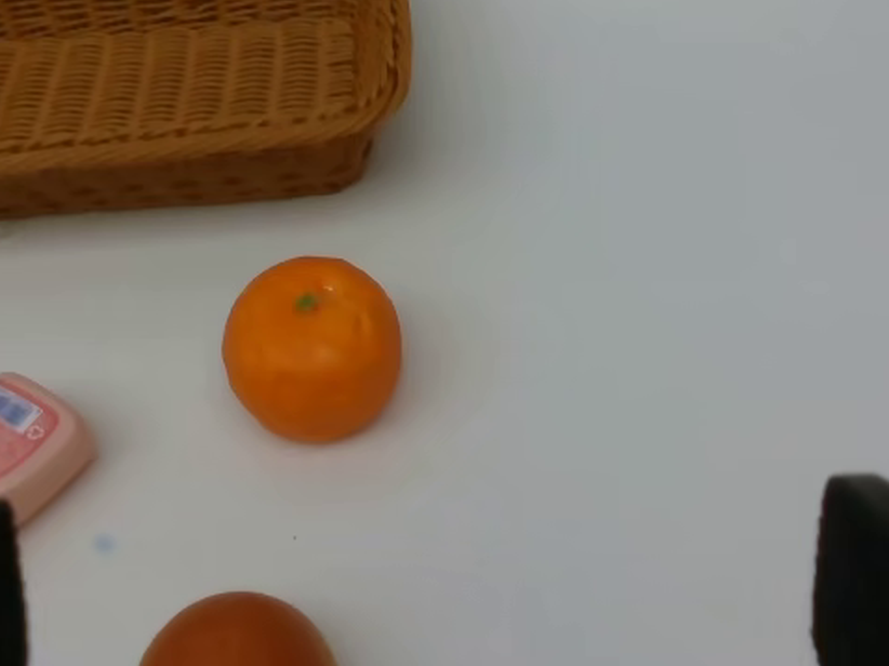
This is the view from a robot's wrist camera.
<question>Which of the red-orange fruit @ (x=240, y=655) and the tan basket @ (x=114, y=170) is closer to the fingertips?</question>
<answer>red-orange fruit</answer>
